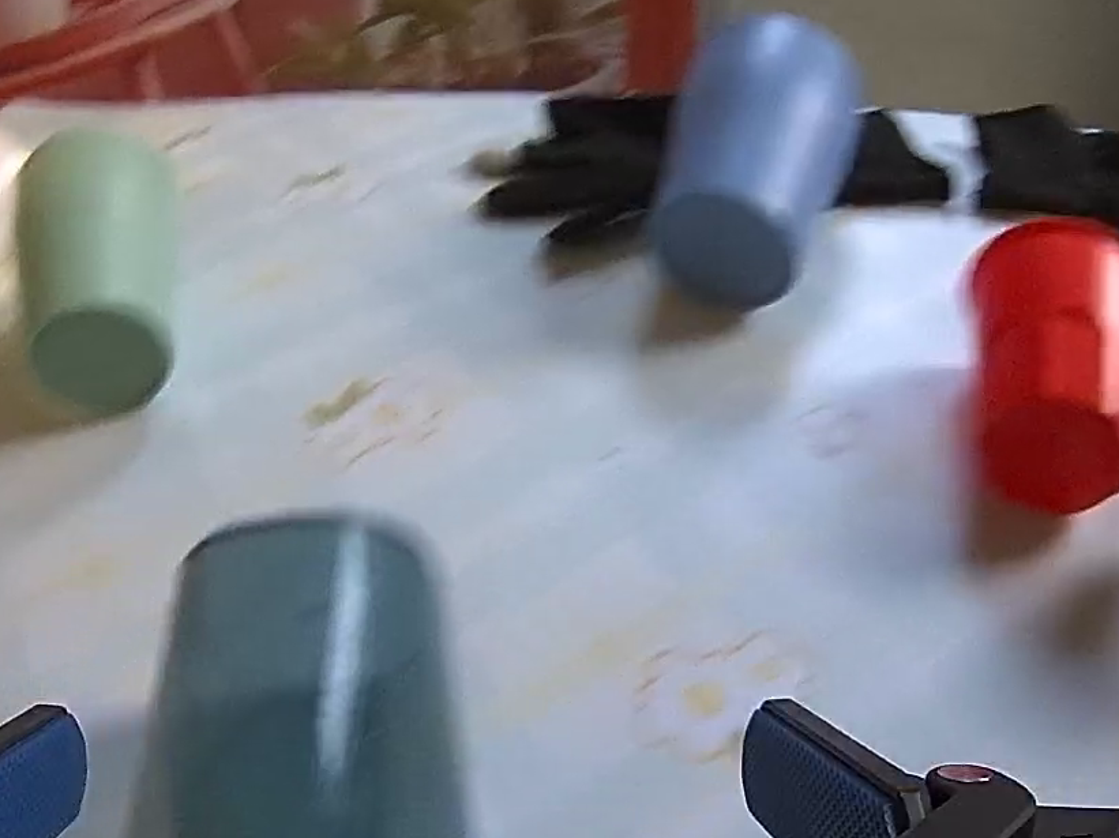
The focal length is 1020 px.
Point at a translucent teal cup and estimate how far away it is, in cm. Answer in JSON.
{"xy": [305, 747], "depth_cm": 16.1}
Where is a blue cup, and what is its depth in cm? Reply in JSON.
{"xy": [755, 161], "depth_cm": 30.3}
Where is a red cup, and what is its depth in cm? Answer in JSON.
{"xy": [1058, 365], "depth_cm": 22.1}
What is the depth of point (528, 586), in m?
0.261
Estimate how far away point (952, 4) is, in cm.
110.6
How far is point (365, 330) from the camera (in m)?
0.351
